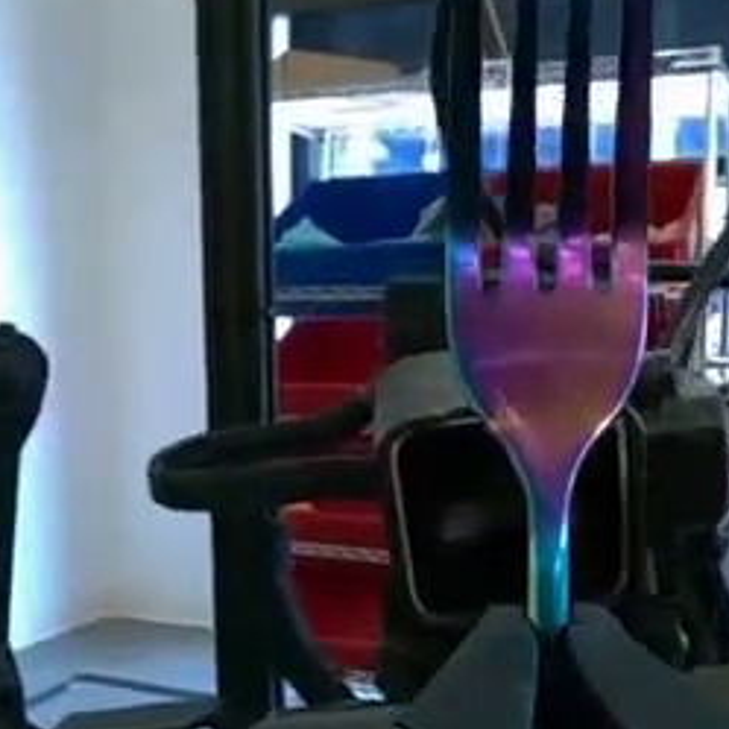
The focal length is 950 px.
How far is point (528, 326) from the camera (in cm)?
10.8
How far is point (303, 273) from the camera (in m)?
2.35
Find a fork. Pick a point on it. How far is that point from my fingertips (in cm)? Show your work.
Where the fingertips would meet: pixel (553, 652), depth ~ 10.9 cm
Fork: pixel (548, 326), depth ~ 10.8 cm
Forward = object depth - fingertip depth = 10.8 - 10.9 = -0.1 cm
Right of the fingertips ~ -0.1 cm
Down from the fingertips ~ -3.7 cm
Straight-line distance = sqrt(forward**2 + right**2 + down**2) = sqrt((-0.1)**2 + (-0.1)**2 + (-3.7)**2) = 3.7 cm
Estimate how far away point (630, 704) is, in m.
0.08
